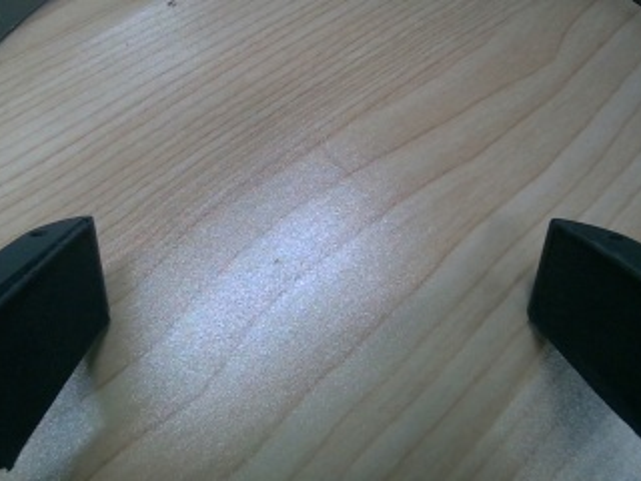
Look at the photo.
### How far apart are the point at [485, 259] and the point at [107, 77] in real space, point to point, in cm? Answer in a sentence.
From the point at [485, 259] to the point at [107, 77] it is 11.1 cm.

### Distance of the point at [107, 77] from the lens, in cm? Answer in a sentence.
Relative to the camera, the point at [107, 77] sits at a depth of 11.7 cm.

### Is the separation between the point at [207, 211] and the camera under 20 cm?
yes

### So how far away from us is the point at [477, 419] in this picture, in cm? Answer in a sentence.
From where the picture was taken, the point at [477, 419] is about 9.1 cm away.

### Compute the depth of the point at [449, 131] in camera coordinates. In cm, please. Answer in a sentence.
Along the camera's viewing axis, the point at [449, 131] is 11.9 cm out.

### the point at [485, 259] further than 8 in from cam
no

